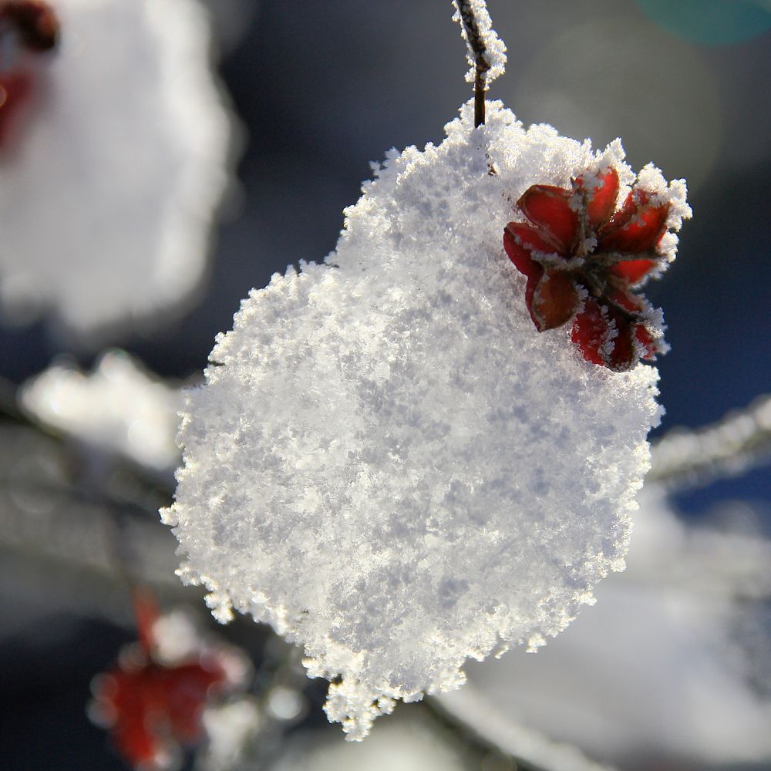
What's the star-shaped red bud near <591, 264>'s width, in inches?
Approximately 0.7 inches.
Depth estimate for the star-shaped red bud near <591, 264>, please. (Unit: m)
Approximately 0.113 meters.
